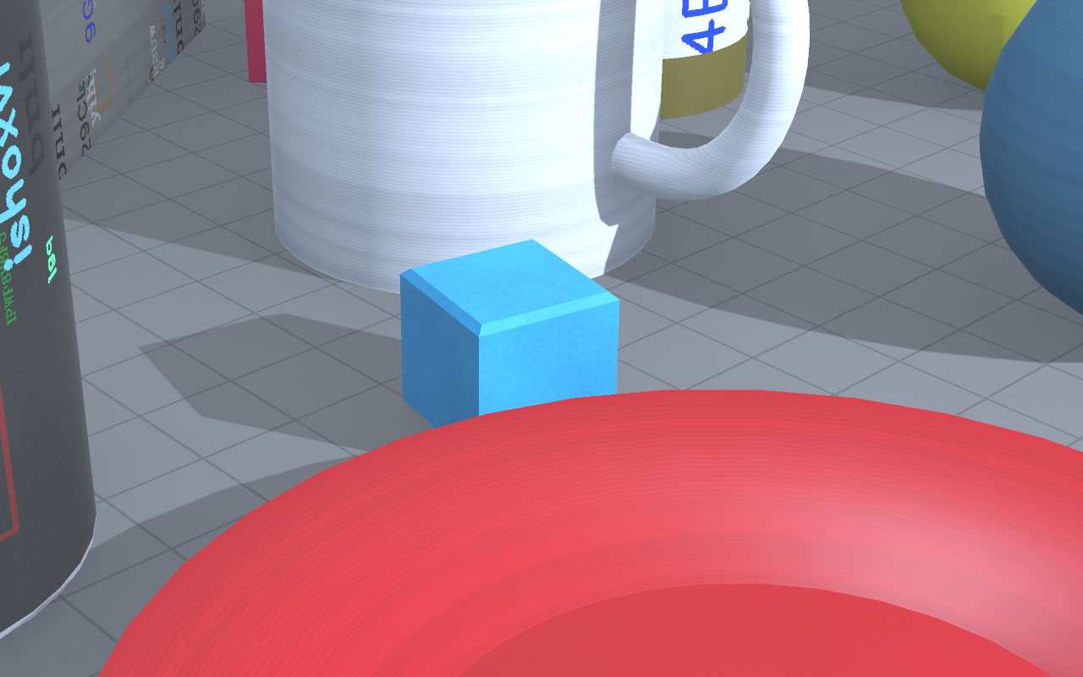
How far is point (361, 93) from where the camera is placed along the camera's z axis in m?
0.35

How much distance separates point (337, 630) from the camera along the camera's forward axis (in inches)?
9.81

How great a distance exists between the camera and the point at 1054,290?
1.118 feet

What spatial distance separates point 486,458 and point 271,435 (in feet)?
0.16

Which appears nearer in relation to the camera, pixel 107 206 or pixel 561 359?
pixel 561 359

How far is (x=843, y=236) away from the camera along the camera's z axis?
15.35 inches

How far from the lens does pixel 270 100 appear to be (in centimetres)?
37.3

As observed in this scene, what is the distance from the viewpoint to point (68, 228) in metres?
0.39

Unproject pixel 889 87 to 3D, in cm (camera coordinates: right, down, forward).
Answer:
(8.7, -6.2, 47.1)

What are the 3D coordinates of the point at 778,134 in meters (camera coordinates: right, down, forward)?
(0.043, -0.037, 0.341)

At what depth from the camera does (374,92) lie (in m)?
0.35

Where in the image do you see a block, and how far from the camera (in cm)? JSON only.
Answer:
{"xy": [503, 333], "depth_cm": 29.5}

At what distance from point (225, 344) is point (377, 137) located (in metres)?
0.05

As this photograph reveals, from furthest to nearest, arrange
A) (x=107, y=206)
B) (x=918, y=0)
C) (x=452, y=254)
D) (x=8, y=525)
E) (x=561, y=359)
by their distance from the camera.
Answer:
(x=918, y=0) > (x=107, y=206) > (x=452, y=254) > (x=561, y=359) > (x=8, y=525)

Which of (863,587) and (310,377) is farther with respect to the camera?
(310,377)

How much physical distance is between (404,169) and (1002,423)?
11.7 cm

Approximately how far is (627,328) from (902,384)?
52mm

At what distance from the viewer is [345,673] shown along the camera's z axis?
244mm
